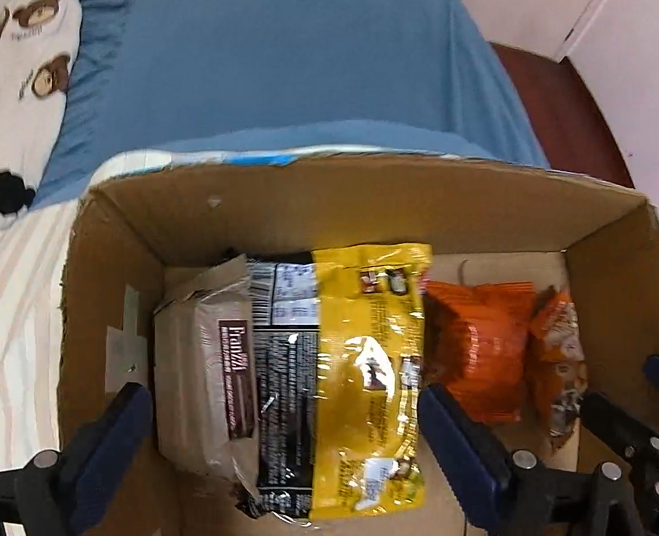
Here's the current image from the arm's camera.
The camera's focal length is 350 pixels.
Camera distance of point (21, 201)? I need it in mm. 533 mm
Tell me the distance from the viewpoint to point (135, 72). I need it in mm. 691 mm
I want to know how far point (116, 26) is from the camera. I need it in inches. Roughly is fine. 29 in
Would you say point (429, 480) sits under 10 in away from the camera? yes
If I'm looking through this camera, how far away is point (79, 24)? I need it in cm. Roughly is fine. 70 cm
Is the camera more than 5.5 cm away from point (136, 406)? yes
